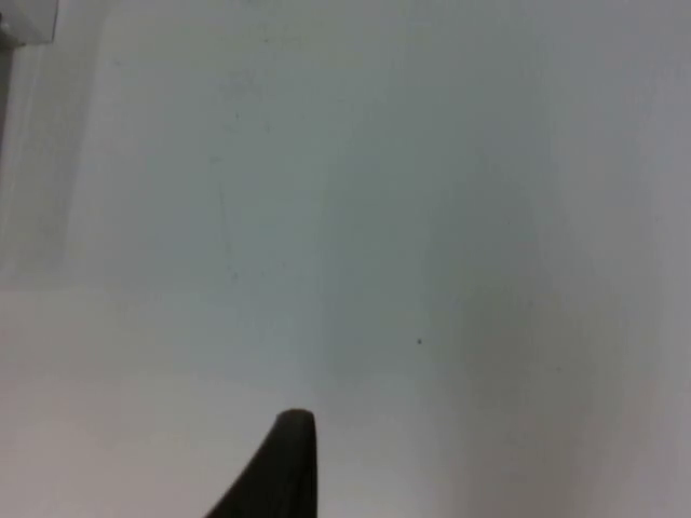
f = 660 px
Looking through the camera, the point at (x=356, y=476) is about 343 mm away.
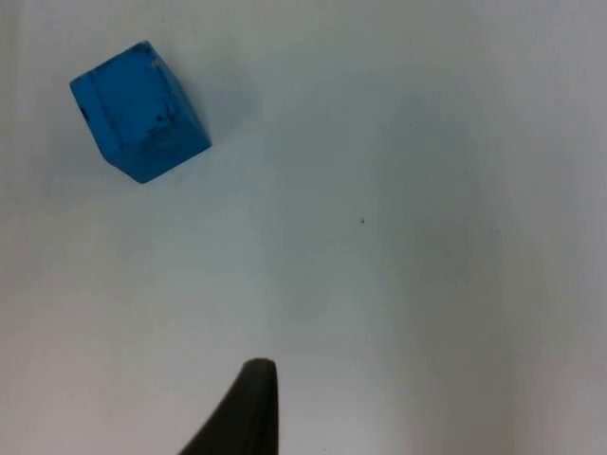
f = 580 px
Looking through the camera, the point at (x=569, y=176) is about 317 mm away.
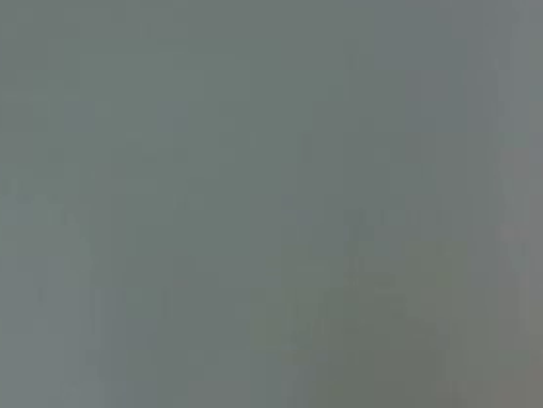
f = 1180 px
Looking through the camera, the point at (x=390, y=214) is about 429 mm away.
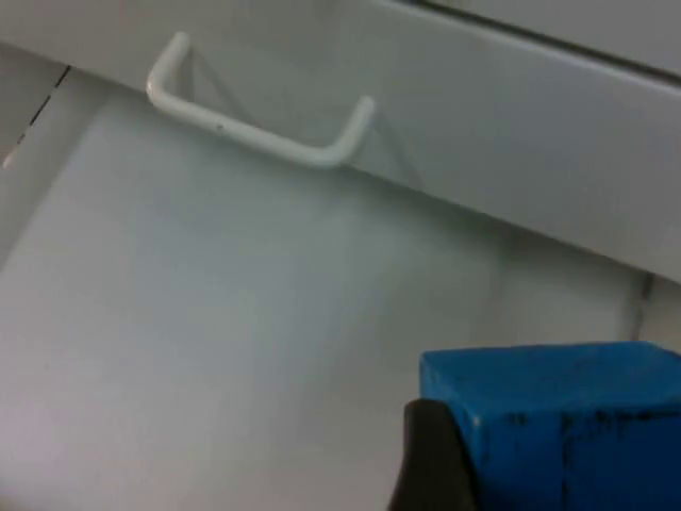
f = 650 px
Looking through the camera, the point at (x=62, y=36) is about 242 mm away.
